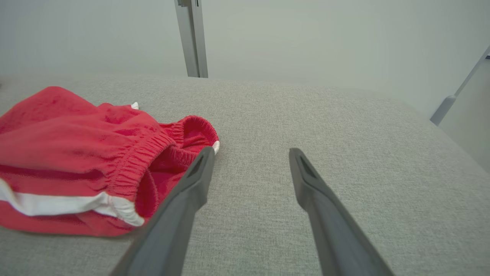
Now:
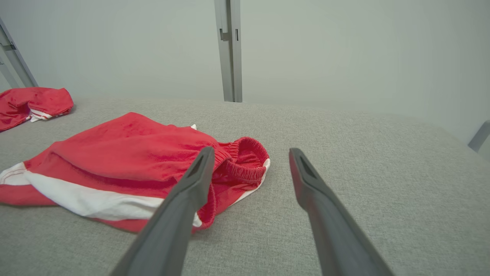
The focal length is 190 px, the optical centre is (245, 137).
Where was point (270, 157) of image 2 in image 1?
[222, 138]
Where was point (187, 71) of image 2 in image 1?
[142, 42]
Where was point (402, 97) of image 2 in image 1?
[370, 72]
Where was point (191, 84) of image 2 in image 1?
[149, 58]
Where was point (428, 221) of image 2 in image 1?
[388, 202]
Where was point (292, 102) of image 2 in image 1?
[261, 78]
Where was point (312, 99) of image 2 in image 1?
[282, 75]
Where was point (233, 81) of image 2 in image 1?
[197, 55]
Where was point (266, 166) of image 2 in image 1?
[215, 149]
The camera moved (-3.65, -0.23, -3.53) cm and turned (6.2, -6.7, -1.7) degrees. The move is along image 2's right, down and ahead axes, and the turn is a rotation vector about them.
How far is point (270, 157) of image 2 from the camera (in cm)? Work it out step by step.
Match in image 1: (222, 138)
Lens distortion: small
Corrected for the turn = (222, 138) rotated by (-6.2, 6.7, 1.7) degrees = (244, 158)
Shift in x = 244 - 270 = -26 px
Pixels from centre = 244 - 245 = -1 px
Depth = (focal length * move right - pixels from centre * move ahead) / shift = (190 * (-3.65) - (-1) * (-3.53)) / (-26) = (-693.5 - 3.53) / (-26) = -697.03 / (-26) = 26.8 cm
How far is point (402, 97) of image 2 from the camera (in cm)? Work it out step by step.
Match in image 1: (370, 72)
Lens distortion: small
Corrected for the turn = (370, 72) rotated by (-6.2, 6.7, 1.7) degrees = (402, 94)
Shift in y = 94 - 97 = -3 px, too small to triangulate
Depth by eye ~ 65.1 cm
